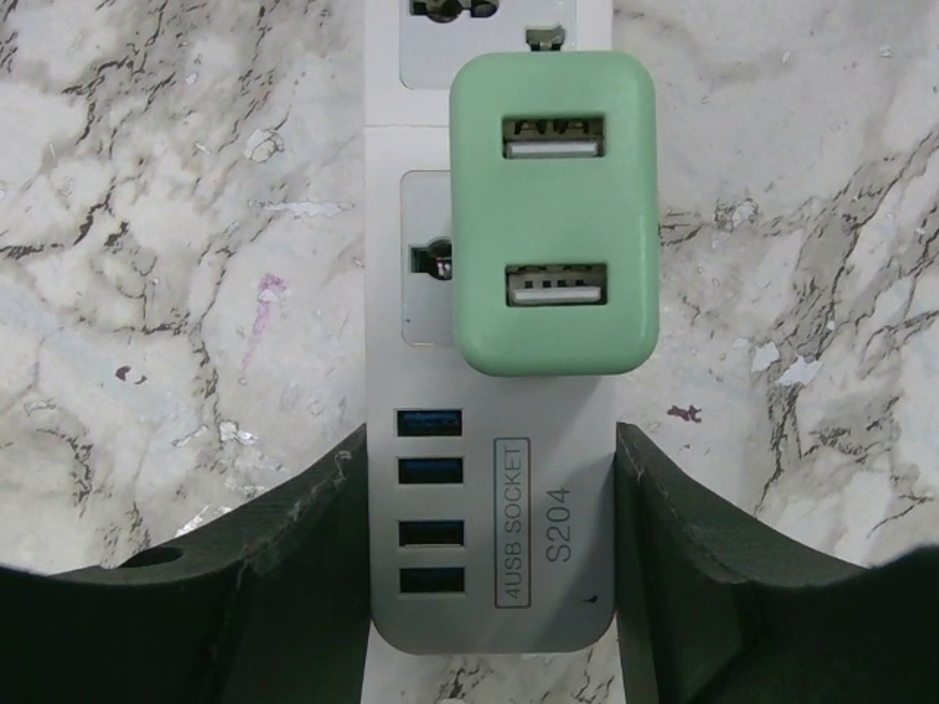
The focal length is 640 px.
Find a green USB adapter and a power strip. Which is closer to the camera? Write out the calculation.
Green USB adapter: at (555, 109), depth ≈ 8.5 cm
Power strip: at (489, 448), depth ≈ 12.4 cm
Compare the depths: 8.5 < 12.4
Closer: green USB adapter
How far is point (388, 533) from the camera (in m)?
0.12
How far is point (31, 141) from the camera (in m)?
0.14
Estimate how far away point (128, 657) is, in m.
0.05
